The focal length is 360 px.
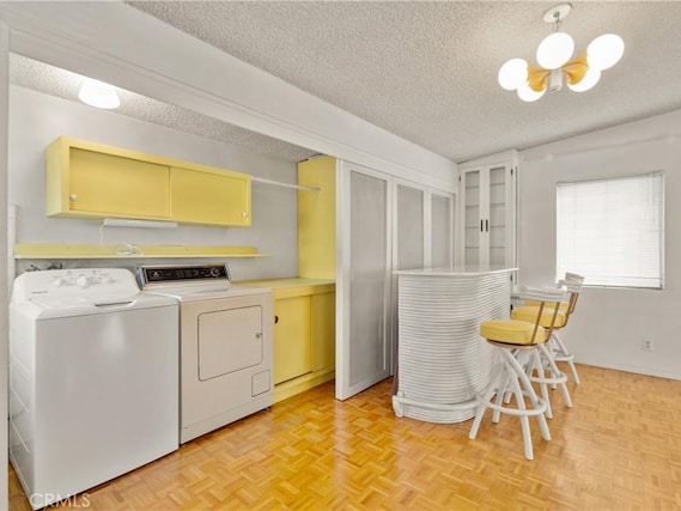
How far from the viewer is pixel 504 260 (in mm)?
4381

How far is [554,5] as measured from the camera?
188 cm

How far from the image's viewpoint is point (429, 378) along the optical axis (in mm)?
2615

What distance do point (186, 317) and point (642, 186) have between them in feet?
14.3

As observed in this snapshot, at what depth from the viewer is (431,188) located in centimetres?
416

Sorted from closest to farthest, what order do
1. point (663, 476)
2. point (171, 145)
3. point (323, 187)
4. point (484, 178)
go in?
point (663, 476)
point (171, 145)
point (323, 187)
point (484, 178)

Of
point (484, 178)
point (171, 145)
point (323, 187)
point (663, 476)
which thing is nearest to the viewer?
point (663, 476)

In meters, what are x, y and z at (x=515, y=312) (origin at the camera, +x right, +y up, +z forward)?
(1.46, -0.48, 3.03)

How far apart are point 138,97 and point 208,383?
187 centimetres

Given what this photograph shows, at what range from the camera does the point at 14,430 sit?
191cm

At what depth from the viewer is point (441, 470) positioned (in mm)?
2005

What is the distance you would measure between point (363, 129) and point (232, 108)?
1.32 metres

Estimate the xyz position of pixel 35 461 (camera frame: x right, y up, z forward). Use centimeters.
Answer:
(-141, -95, 165)

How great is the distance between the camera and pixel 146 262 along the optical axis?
8.90 ft

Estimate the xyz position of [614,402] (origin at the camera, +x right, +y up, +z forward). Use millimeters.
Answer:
(2217, -1191, 2939)

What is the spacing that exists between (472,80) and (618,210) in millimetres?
2375

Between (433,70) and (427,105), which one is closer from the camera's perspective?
(433,70)

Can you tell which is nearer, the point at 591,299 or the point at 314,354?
the point at 314,354

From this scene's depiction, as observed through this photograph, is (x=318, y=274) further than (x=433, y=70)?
Yes

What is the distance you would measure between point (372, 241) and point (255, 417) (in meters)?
1.74

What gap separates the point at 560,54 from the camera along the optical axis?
1749 millimetres

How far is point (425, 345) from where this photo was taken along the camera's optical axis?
2.62 m

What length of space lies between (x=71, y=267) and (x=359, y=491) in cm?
222
